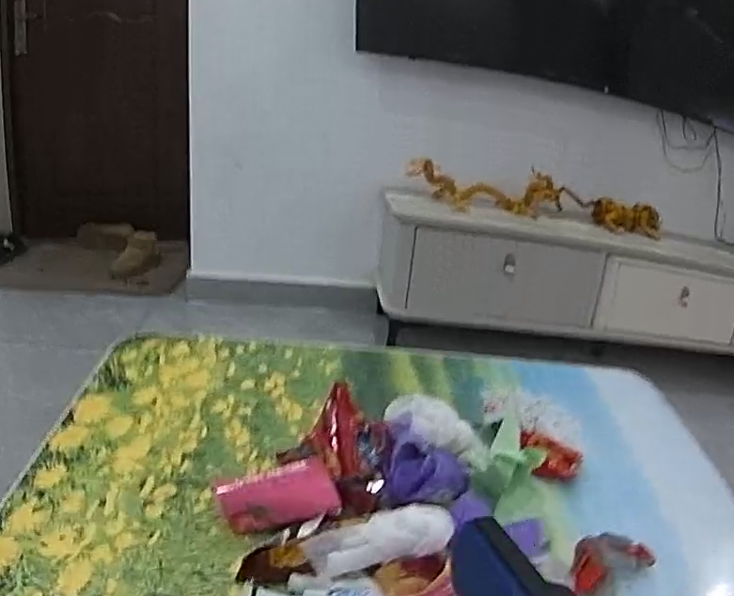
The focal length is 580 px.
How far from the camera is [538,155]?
175.5 centimetres

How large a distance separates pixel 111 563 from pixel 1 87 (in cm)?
248.0

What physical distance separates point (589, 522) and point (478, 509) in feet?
0.361

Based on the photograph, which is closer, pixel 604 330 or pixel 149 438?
pixel 149 438

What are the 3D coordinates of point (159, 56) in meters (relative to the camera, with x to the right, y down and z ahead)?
(-0.785, -1.004, 2.102)

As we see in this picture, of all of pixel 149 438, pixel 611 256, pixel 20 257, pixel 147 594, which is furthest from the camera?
pixel 20 257

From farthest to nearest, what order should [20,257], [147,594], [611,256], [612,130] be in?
[20,257]
[612,130]
[611,256]
[147,594]

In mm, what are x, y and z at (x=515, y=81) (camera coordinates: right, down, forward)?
(489, -661, 1670)

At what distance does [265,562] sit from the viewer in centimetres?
28.8

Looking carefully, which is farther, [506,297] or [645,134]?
[645,134]

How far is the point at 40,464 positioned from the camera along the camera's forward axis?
0.352m

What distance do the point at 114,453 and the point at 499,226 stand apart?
1306 mm

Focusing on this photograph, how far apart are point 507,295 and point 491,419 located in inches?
46.39

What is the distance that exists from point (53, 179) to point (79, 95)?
40.3cm

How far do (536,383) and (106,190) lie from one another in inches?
86.78

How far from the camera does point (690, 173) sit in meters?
1.812

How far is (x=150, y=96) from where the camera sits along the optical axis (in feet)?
7.063

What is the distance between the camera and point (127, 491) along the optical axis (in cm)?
34.6

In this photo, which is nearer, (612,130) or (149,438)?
(149,438)

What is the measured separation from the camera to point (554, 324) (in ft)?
5.403

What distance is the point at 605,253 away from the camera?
1.579 meters

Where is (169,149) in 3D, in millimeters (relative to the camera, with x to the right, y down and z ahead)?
(-786, -626, 2235)

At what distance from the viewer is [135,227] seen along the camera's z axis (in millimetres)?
2334
